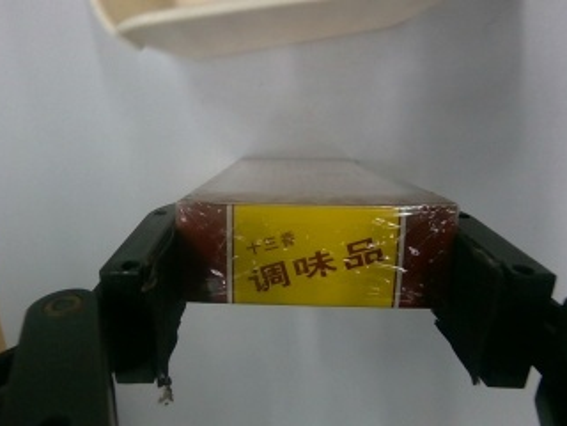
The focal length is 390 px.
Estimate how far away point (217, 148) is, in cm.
20.2
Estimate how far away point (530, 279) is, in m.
0.062
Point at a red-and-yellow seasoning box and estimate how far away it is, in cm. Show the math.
Location: (310, 233)
Edge pixels: (177, 229), (454, 235)
Size in pixels = sqrt((454 - 177)^2 + (235 - 229)^2) = 277 px
Physical size: about 5.3 cm
Distance = focal length * physical size / size in pixels = 390 * 5.3 / 277 = 7.5 cm
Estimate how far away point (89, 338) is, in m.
0.058
